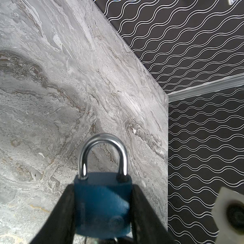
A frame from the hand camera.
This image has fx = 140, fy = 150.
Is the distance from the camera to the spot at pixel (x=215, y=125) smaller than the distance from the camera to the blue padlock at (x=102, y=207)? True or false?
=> false
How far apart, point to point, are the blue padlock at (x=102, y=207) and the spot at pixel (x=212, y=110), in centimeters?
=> approximately 78.5 cm
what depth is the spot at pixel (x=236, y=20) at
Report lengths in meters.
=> approximately 0.493 m
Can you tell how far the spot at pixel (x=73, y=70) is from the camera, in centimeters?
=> approximately 32.8 cm
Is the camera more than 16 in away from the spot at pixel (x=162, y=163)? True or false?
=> true
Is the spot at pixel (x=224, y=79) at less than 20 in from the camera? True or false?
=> false
